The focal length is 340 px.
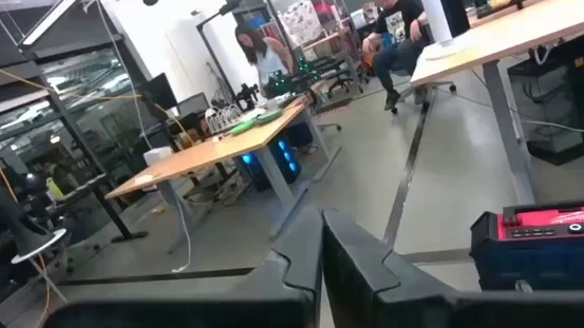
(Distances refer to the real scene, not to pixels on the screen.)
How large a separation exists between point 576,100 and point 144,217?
4.425m

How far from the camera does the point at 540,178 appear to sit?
1730 millimetres

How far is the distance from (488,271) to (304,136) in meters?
2.621

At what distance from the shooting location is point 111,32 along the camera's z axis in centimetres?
463.3

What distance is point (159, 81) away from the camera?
342.9cm

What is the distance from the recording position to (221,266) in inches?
97.28

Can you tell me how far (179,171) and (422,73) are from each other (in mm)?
1799

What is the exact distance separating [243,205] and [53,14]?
2.458 meters

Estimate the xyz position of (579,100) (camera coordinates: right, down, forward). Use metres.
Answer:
(1.413, -0.312, 1.670)

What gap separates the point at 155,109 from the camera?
11.240 feet

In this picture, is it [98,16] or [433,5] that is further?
[98,16]

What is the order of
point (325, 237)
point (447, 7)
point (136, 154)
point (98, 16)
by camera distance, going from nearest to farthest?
point (325, 237)
point (447, 7)
point (136, 154)
point (98, 16)

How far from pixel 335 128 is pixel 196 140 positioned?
1664mm

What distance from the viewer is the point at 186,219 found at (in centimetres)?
340.9

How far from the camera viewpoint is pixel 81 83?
13.427ft

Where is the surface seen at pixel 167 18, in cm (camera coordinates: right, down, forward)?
(-172.5, -201.7, 468.5)

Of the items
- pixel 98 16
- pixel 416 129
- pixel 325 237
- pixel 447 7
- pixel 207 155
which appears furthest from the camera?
pixel 98 16

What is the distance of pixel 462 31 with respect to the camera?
162.2 cm

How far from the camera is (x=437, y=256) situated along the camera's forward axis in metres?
1.593

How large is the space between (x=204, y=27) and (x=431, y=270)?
3257 millimetres

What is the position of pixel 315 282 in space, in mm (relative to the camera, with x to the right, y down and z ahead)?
(4, 21, 62)

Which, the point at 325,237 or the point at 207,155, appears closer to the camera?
the point at 325,237

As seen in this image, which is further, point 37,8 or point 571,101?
point 37,8
